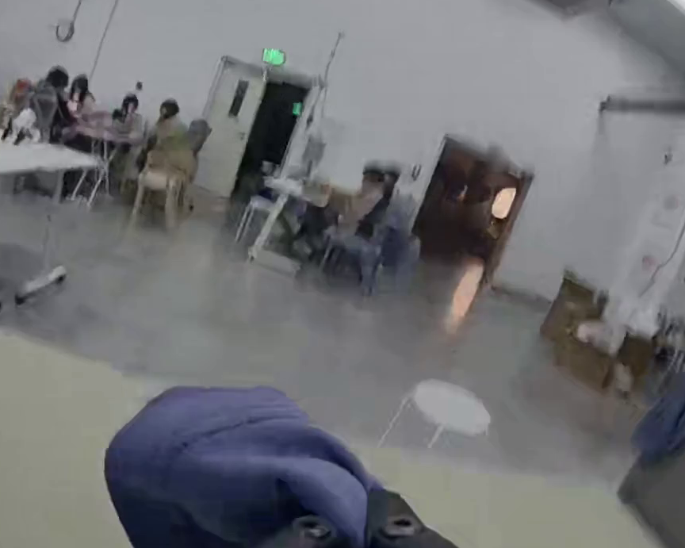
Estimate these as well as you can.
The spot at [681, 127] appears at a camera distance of 6.45 m.
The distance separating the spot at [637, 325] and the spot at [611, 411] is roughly 1.12 m.
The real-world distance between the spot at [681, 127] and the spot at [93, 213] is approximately 9.12 m.
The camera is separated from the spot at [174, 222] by 4.35 m.
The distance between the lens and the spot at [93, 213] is 3.84 m.
